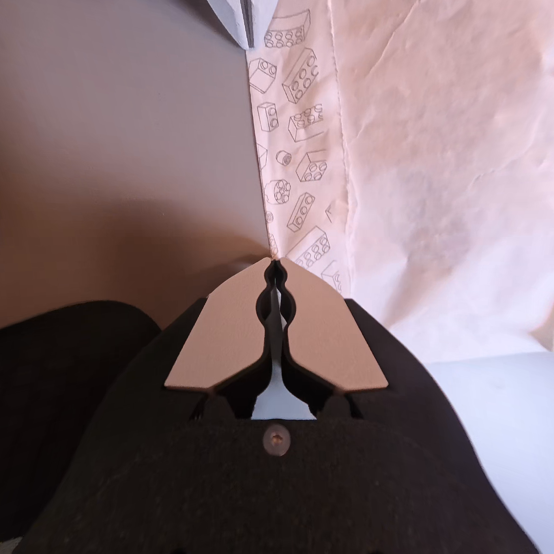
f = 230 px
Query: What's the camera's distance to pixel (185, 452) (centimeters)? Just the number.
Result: 4.8
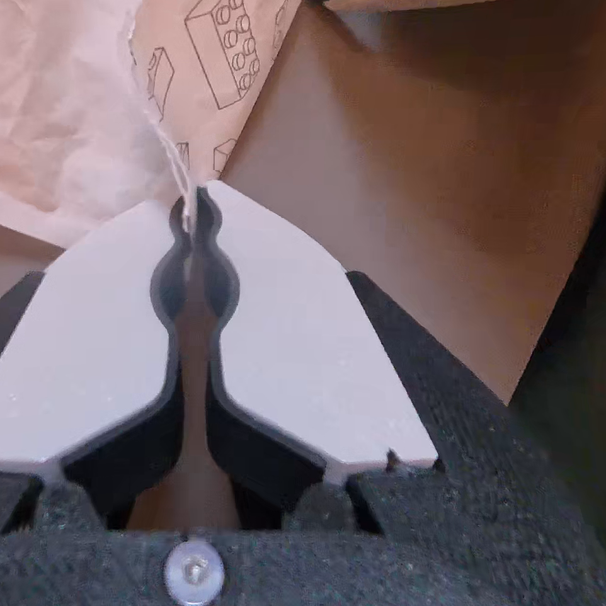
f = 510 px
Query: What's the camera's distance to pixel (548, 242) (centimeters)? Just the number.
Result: 24.6
